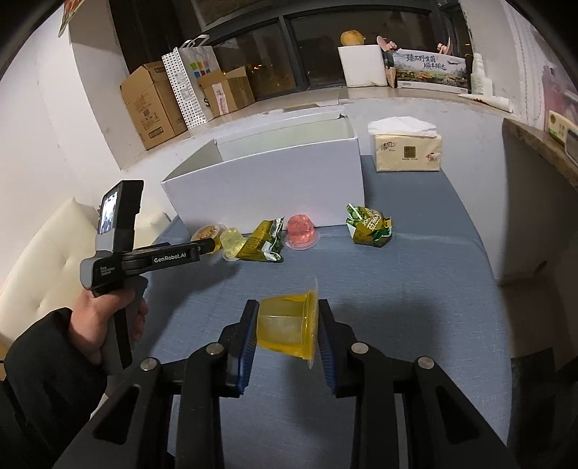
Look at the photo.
**What distance is the point at (185, 141) from the camera at?
A: 30 centimetres
B: 59 centimetres**
B: 59 centimetres

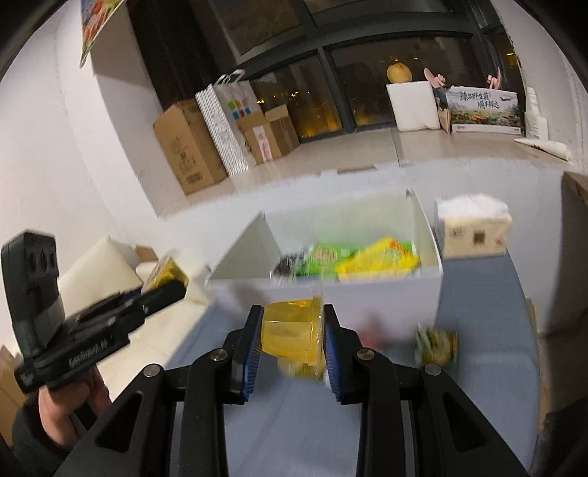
**What distance is the point at (160, 331) from the camera at?
A: 28 centimetres
B: 48 centimetres
C: 82 centimetres
D: 16 centimetres**
C: 82 centimetres

